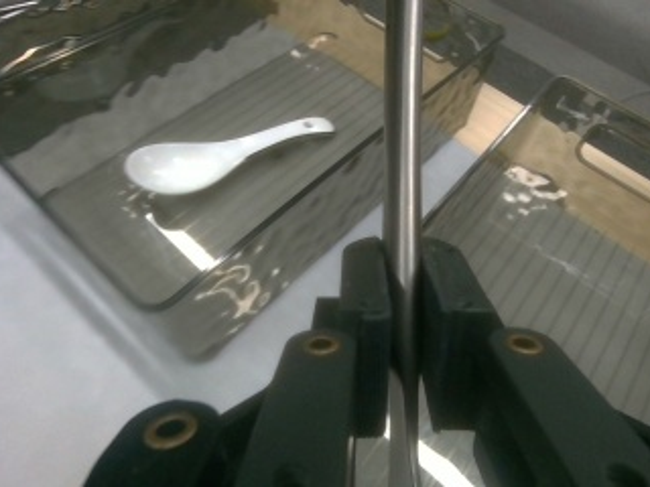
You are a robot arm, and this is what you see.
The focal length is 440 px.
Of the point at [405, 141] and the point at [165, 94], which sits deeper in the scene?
Probably the point at [165, 94].

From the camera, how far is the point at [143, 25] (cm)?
34.6 centimetres, roughly.

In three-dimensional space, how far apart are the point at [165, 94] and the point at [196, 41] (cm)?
Roughly 6.2 centimetres in a straight line.

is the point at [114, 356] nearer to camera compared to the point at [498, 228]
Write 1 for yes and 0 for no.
1

